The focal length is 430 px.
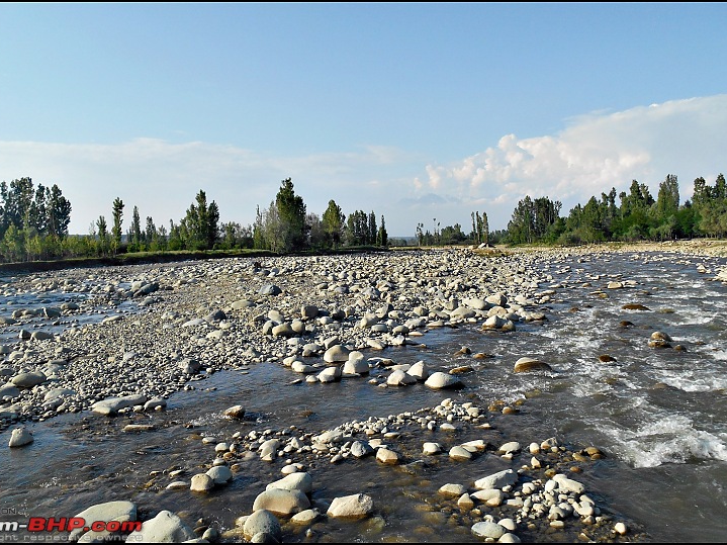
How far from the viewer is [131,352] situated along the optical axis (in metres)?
11.1

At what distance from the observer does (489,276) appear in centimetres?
2554

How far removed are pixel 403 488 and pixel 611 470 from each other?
8.70ft

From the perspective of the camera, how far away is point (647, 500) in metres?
4.88

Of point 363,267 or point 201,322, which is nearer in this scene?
point 201,322

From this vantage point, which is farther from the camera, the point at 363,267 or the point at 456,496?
the point at 363,267

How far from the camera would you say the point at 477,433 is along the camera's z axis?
6.61 m

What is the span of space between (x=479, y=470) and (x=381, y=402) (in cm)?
271

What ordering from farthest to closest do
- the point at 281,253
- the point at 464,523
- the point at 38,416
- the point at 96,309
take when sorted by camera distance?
1. the point at 281,253
2. the point at 96,309
3. the point at 38,416
4. the point at 464,523

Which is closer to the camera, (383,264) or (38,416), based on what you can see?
(38,416)

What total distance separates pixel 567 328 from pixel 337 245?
64.6m

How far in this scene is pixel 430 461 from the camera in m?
5.83

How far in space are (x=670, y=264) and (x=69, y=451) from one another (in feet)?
122

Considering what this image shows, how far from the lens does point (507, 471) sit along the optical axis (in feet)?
17.1

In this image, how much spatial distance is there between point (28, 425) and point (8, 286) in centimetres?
2966

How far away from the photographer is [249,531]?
439cm

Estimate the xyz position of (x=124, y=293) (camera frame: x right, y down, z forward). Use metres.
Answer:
(-12.37, 1.11, 22.06)

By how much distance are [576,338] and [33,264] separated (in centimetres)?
5215

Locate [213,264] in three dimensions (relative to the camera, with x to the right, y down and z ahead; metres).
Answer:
(-13.30, -0.71, 37.92)

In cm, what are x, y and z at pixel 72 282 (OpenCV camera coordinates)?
(-1998, 70, 2913)

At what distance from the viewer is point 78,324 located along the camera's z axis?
15.4m

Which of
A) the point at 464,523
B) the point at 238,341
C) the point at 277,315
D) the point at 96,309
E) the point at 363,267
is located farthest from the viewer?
the point at 363,267

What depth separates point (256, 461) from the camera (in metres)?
5.97
